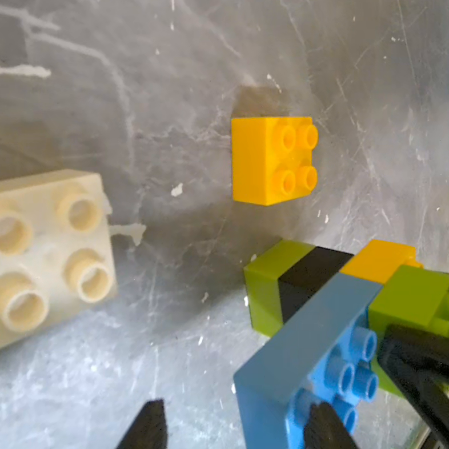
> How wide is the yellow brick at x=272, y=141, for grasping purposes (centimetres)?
Something like 3.4 centimetres.
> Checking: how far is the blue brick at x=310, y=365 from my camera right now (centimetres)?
I'd say 11.7 centimetres.
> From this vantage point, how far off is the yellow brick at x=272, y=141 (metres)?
Roughly 0.144 metres from the viewpoint.
